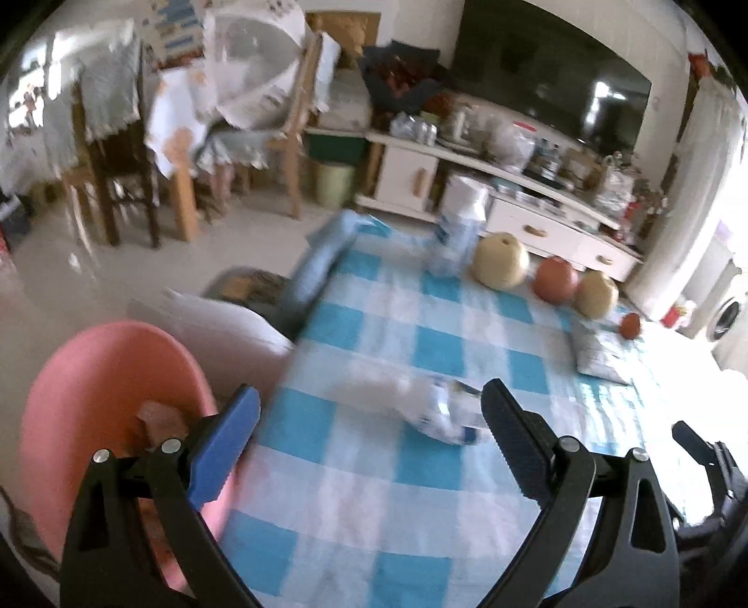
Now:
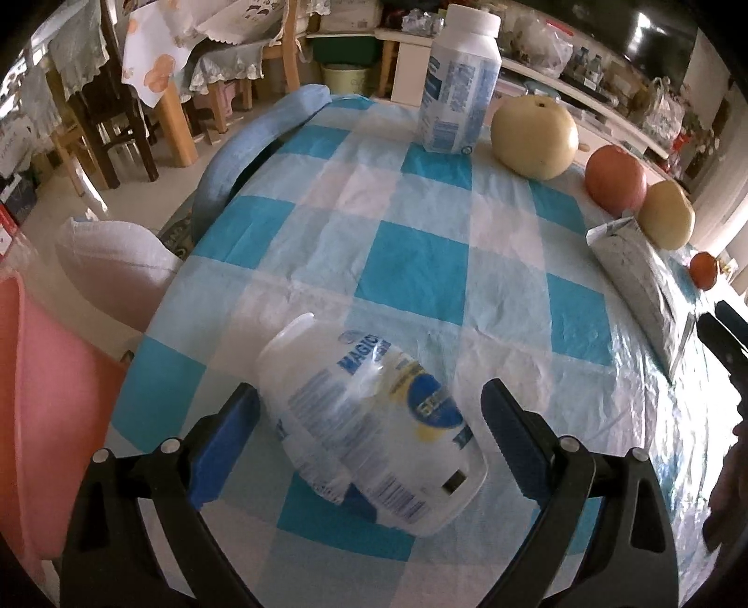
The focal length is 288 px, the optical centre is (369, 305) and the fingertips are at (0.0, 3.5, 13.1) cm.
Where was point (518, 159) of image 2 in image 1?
[489, 279]
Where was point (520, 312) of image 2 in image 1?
[493, 369]
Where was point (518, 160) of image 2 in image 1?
[489, 279]
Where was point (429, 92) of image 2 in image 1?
[438, 238]
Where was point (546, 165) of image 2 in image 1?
[507, 282]
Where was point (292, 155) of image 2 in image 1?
[350, 275]
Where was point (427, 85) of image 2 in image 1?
[436, 234]
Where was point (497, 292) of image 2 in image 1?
[479, 360]
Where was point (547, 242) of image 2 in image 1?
[506, 331]
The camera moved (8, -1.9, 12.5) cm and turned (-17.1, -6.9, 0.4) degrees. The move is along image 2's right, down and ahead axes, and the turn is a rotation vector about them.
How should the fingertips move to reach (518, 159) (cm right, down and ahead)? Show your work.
Same point in image 1: (489, 279)
Lens distortion: too large to triangulate
Estimated depth ~ 19.5 cm
Right of the camera ~ 12.5 cm
Down from the camera ~ -12.3 cm
Offset = (right, down, depth) - fingertips = (12.5, -12.3, 19.5) - (0.0, 3.5, 13.1) = (12.5, -15.8, 6.4) cm
Between the fingers? no
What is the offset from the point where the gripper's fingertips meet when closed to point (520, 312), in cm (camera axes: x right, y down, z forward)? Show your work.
Same point in image 1: (493, 369)
Lens distortion: too large to triangulate
Estimated depth ~ 14.3 cm
Right of the camera ~ 8.3 cm
Down from the camera ~ 0.4 cm
Offset = (right, down, depth) - fingertips = (8.3, 0.4, 14.3) - (0.0, 3.5, 13.1) = (8.3, -3.1, 1.2) cm
Between the fingers? no
